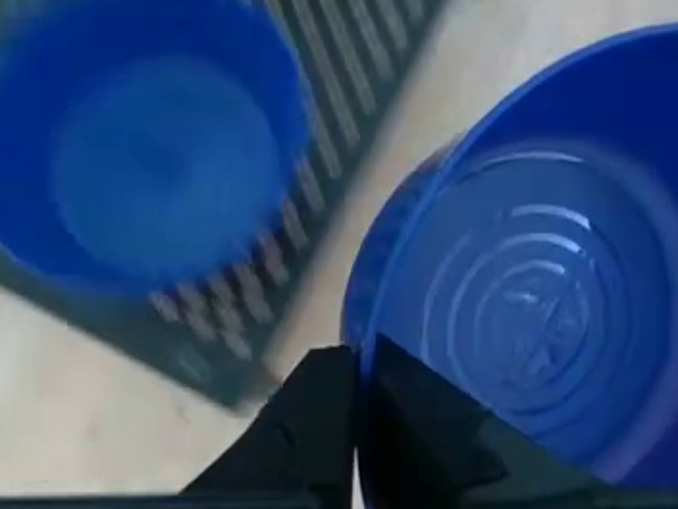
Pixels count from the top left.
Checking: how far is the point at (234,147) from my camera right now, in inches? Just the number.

9.7

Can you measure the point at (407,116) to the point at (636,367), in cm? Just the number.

26.8

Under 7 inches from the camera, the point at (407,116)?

no

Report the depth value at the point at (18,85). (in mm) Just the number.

221

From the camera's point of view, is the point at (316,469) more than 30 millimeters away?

yes

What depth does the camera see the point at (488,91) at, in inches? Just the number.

15.7

